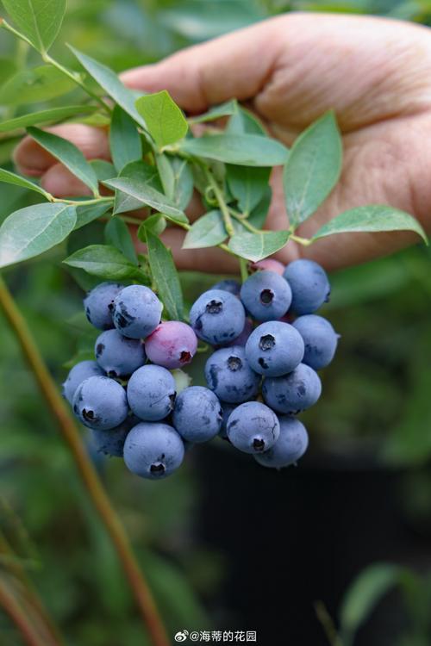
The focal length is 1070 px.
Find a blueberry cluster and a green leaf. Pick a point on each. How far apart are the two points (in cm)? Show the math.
Blueberry cluster: pixel (231, 370), depth ≈ 33.9 cm
Green leaf: pixel (371, 221), depth ≈ 35.6 cm
Gap across the image ≈ 6.8 cm
Depth gap = 35.6 - 33.9 = 1.7 cm
Total distance = sqrt(gap across the image^2 + depth gap^2) = sqrt(6.8^2 + 1.7^2) = 7.0 cm
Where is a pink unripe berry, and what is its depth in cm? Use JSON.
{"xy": [171, 344], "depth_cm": 33.4}
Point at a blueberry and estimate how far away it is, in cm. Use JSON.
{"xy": [292, 390], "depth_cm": 33.8}
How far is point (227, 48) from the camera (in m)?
0.489
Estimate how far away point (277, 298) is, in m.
0.345
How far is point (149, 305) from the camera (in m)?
0.328
